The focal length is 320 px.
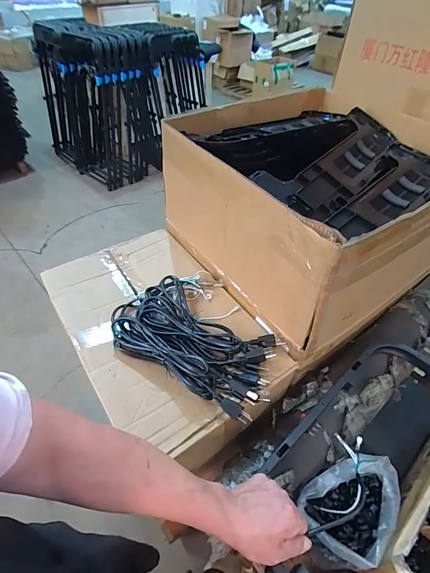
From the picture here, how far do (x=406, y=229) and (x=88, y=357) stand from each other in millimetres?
616

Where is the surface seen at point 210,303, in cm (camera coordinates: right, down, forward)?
(-1.0, 4.0, 75.5)

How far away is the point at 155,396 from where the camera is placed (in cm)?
60.0

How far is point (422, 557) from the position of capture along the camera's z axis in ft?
1.960

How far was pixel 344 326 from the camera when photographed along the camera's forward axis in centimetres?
63.8

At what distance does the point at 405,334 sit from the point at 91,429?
0.717 meters

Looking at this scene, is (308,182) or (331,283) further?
(308,182)

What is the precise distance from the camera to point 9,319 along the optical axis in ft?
6.366

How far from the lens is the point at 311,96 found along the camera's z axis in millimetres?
937

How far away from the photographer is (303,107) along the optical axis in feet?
3.121

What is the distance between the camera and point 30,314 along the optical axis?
6.345ft

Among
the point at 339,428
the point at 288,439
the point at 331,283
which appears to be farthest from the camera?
the point at 339,428

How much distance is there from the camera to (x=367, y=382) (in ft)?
2.174

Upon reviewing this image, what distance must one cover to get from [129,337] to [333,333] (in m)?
0.406

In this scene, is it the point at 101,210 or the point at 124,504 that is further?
the point at 101,210

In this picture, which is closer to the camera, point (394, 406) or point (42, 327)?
point (394, 406)

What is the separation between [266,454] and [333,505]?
159mm

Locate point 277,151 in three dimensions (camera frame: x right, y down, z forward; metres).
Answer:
(0.142, -0.308, 0.736)

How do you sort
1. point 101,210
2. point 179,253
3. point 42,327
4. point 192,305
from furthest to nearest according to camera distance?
point 101,210 > point 42,327 > point 179,253 > point 192,305

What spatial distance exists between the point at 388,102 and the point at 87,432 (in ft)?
3.374

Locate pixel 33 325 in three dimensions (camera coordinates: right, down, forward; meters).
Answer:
(-1.053, 0.226, 1.877)

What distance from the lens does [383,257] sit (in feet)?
1.761

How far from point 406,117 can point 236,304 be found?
682mm
